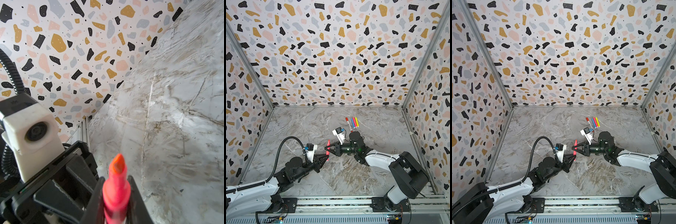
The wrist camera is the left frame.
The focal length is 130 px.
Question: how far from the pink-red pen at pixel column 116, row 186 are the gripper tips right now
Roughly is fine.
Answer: Distance from the claw tips to the pink-red pen at pixel column 116, row 186 is estimated at 38mm.

